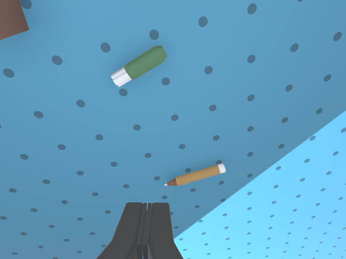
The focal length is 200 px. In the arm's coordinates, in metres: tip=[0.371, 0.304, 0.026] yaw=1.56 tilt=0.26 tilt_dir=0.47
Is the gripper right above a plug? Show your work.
Plug: at (139, 65)
Going straight down, the gripper lands at: (143, 107)
Gap right in the picture ≈ -0.002 m
Gap up in the picture ≈ 0.048 m
Picture right, in the arm's axes = (cos(yaw), sin(yaw)) = (cos(1.56), sin(1.56)) = (0.011, 1.000)
Picture up, in the arm's axes = (-sin(yaw), cos(yaw)) = (-1.000, 0.011)
Move = gap right × picture right + gap up × picture up = -0.002 × (0.011, 1.000) + 0.048 × (-1.000, 0.011) = (-0.048, -0.001) m
Goal = tip + move = (0.371, 0.304) + (-0.048, -0.001) = (0.323, 0.303) m
Distance to move = √((-0.048)² + (-0.001)²) = 0.048 m
Lined up (within 0.02 m)? 0.048 ≥ 0.02, so no
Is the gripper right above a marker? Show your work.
Marker: at (197, 175)
Going straight down, the gripper lands at: (143, 107)
Gap right in the picture ≈ 0.065 m
Gap up in the picture ≈ -0.100 m
Picture right, in the arm's axes = (cos(yaw), sin(yaw)) = (cos(1.56), sin(1.56)) = (0.011, 1.000)
Picture up, in the arm's axes = (-sin(yaw), cos(yaw)) = (-1.000, 0.011)
Move = gap right × picture right + gap up × picture up = 0.065 × (0.011, 1.000) + (-0.100) × (-1.000, 0.011) = (0.101, 0.064) m
Goal = tip + move = (0.371, 0.304) + (0.101, 0.064) = (0.472, 0.368) m
Distance to move = √(0.101² + 0.064²) = 0.120 m
Lined up (within 0.02 m)? 0.120 ≥ 0.02, so no
